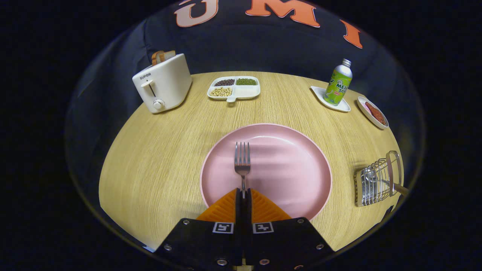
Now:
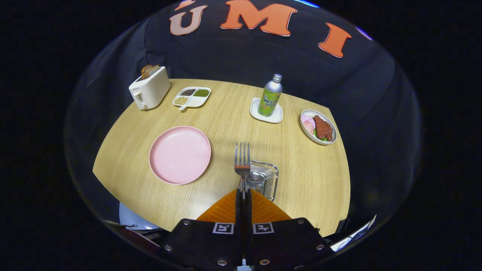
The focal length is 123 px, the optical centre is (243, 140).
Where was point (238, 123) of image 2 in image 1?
[317, 114]
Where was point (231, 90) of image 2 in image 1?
[279, 79]
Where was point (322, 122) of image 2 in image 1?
[374, 108]
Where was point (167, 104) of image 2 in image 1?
[197, 99]
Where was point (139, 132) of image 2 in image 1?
[160, 146]
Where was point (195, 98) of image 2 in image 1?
[242, 88]
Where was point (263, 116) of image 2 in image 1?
[333, 106]
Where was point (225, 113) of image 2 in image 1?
[294, 103]
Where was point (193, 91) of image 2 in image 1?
[232, 81]
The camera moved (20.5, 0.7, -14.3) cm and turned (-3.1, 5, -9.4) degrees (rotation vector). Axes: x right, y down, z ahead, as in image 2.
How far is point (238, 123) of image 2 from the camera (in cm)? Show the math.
In image 1: (317, 114)
Lens distortion: too large to triangulate
Depth ≈ 43.9 cm
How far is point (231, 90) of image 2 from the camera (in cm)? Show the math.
In image 1: (279, 79)
Lens distortion: too large to triangulate
Depth ≈ 55.5 cm
